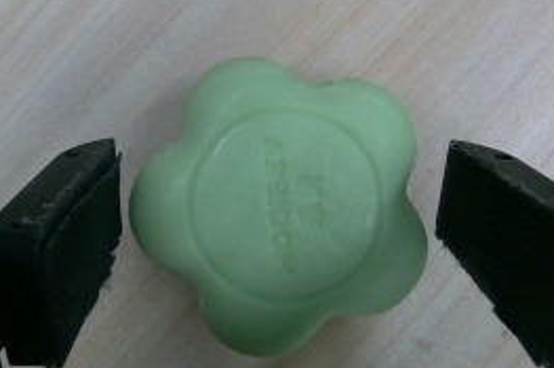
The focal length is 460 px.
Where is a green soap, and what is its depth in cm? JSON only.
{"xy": [272, 213], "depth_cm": 8.9}
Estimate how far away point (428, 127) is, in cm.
12.7
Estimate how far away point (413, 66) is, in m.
0.13
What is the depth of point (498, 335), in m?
0.12
